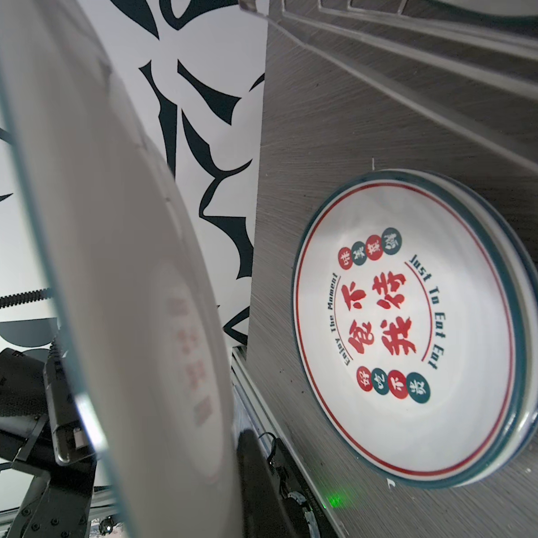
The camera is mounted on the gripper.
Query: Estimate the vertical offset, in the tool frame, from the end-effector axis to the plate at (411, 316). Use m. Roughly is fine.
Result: For the arm to point straight at the plate at (411, 316), its up/down shift in the end effector's frame is 0.03 meters down.
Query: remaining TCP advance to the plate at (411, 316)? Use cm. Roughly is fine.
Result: Projected onto the approach axis, the distance from the fingertips to the plate at (411, 316) comes to 10 centimeters.
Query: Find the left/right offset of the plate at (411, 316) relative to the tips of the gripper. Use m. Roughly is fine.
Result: Measured sideways from the fingers, the position of the plate at (411, 316) is 0.12 meters to the right.
